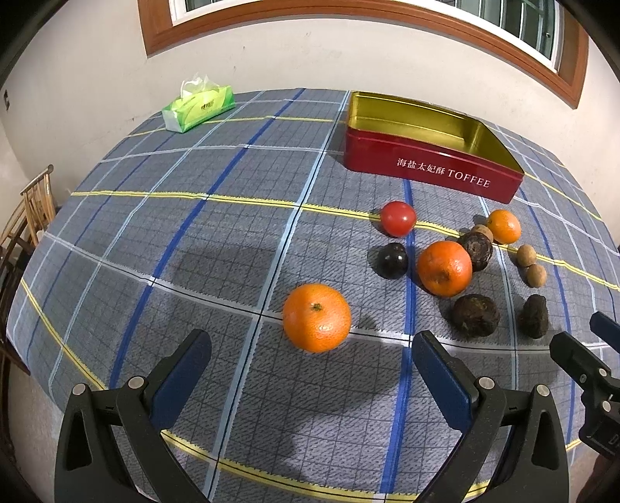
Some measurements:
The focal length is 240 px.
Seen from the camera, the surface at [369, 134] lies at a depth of 215 mm.
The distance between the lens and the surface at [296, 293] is 139 mm.
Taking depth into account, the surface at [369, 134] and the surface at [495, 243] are 174 mm apart.
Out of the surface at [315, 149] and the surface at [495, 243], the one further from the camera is the surface at [315, 149].
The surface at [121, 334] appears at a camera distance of 149 mm.
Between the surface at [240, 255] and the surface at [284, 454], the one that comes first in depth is the surface at [284, 454].
